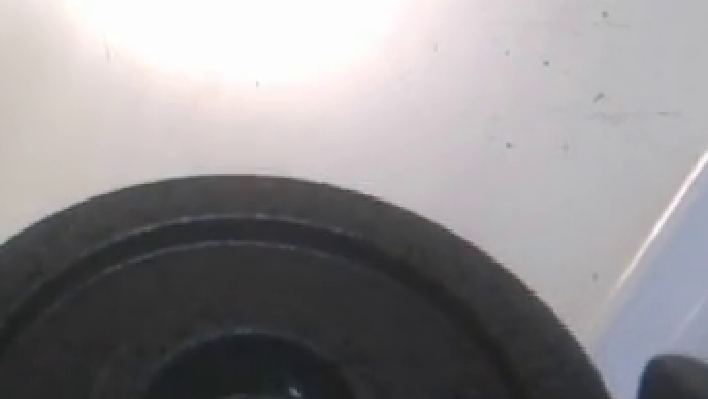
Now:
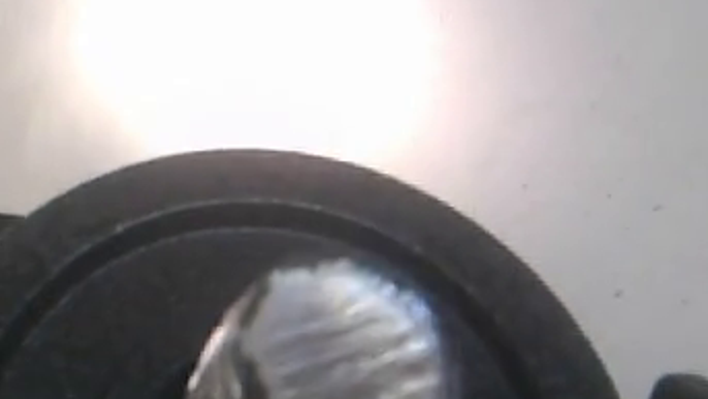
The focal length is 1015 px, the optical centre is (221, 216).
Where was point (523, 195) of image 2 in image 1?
[427, 56]
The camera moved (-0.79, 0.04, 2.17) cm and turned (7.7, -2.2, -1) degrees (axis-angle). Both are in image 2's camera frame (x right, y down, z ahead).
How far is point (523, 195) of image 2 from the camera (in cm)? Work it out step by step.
In image 1: (427, 56)
Lens distortion: small
Without the rotation = (427, 56) rotated by (-7.7, 2.2, 1) degrees = (467, 197)
Disparity in x = 467 − 523 = -56 px
Pixels from centre = 467 − 221 = 246 px
Depth = (focal length × move right − pixels from centre × move ahead) / disparity = (1015 × (-0.79) − 246 × 2.17) / (-56) = (-801.85 − 533.82) / (-56) = -1335.67 / (-56) = 23.9 cm
